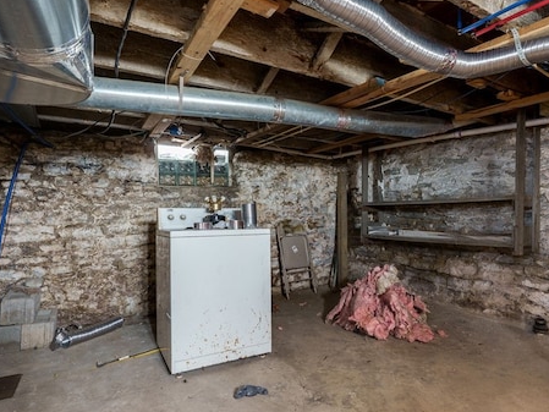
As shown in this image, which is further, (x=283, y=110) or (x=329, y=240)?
(x=329, y=240)

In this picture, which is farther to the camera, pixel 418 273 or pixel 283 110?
pixel 418 273

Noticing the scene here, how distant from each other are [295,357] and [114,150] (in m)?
2.64

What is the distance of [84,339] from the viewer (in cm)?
302

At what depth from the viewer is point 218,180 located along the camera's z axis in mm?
3996

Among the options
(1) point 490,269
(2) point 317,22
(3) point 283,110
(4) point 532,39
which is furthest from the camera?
(1) point 490,269

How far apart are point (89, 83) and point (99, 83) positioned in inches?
20.3

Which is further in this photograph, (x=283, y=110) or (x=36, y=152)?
(x=36, y=152)

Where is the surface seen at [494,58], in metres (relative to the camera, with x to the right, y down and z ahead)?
(1.02, -0.69, 1.45)

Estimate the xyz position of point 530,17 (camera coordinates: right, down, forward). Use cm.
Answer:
(114, -84, 138)

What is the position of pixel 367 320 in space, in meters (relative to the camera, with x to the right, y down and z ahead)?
(0.85, 1.04, 2.90)

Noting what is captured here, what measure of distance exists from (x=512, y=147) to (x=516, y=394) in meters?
2.08

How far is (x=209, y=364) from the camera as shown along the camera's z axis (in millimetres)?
2438

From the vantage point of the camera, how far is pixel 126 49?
1989mm

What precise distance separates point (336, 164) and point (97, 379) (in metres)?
3.64

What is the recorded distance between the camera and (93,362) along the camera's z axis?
8.55 feet

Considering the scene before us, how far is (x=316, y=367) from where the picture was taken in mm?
2360

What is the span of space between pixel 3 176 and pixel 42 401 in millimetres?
2009

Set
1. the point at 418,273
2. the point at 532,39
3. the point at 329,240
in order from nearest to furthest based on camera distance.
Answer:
the point at 532,39 < the point at 418,273 < the point at 329,240

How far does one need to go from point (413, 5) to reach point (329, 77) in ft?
1.81

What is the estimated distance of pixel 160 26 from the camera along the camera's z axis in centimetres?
156

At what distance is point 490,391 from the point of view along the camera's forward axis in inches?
75.2

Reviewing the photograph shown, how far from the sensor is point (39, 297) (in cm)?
320
